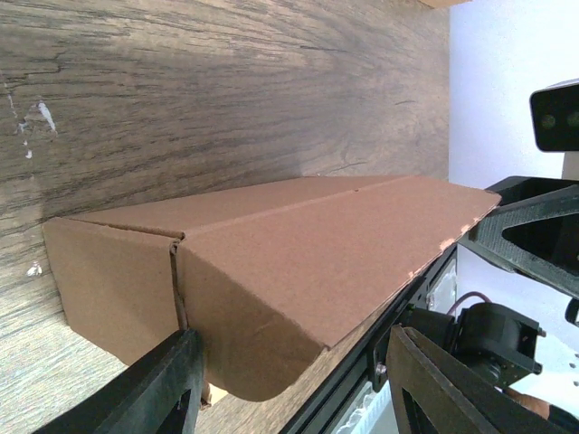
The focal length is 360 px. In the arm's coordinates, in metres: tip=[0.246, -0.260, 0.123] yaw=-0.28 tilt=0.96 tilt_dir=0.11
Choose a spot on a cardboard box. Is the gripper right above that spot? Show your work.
Cardboard box: pixel (274, 268)
Where the gripper would land: (96, 278)
Error right in the image ≈ -0.004 m
Error up in the image ≈ 0.023 m
Image right, in the arm's axes = (cos(yaw), sin(yaw)) = (cos(-0.28), sin(-0.28)) = (0.961, -0.276)
Image up, in the arm's axes = (-sin(yaw), cos(yaw)) = (0.276, 0.961)
Move = error right * image right + error up * image up = -0.004 * (0.961, -0.276) + 0.023 * (0.276, 0.961) = (0.003, 0.023) m
New position = tip + move = (0.246, -0.260) + (0.003, 0.023) = (0.249, -0.237) m
Length of the move = sqrt(0.003^2 + 0.023^2) = 0.023 m
Lined up (within 0.02 m)? 0.023 >= 0.02, so no
